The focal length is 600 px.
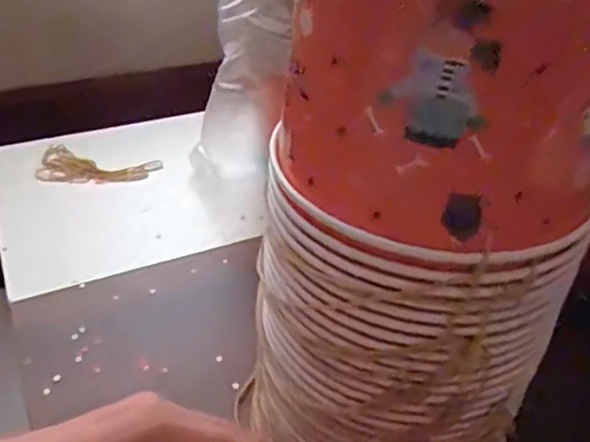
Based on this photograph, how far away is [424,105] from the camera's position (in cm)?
22.0

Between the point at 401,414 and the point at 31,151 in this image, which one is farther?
the point at 31,151

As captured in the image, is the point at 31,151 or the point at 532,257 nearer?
the point at 532,257

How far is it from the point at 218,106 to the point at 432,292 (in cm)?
43.7

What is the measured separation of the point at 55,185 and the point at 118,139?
5.51 inches

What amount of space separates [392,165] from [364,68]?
3.9 centimetres

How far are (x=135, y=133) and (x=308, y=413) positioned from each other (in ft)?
1.83

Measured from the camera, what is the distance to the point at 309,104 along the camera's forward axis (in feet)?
0.80

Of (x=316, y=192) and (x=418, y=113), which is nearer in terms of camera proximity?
(x=418, y=113)

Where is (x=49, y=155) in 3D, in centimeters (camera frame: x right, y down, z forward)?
(-28.9, -7.8, 70.2)

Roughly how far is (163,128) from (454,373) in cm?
61.9

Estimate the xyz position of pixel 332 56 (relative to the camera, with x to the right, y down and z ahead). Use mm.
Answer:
(15, -64, 231)

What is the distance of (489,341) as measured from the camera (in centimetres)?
27.1

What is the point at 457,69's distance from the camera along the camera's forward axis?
0.21 meters

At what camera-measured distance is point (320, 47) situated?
23.2cm

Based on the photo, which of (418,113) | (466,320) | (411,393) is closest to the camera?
(418,113)

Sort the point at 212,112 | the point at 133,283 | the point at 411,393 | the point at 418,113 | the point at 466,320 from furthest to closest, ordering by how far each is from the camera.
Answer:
the point at 212,112 > the point at 133,283 > the point at 411,393 > the point at 466,320 > the point at 418,113

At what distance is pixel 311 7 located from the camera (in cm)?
22.9

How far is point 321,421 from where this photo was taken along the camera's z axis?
327mm

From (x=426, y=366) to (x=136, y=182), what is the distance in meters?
0.47

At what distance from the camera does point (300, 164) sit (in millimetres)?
261

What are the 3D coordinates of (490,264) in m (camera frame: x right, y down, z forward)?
(0.078, 0.018, 0.240)

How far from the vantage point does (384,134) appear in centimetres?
23.2
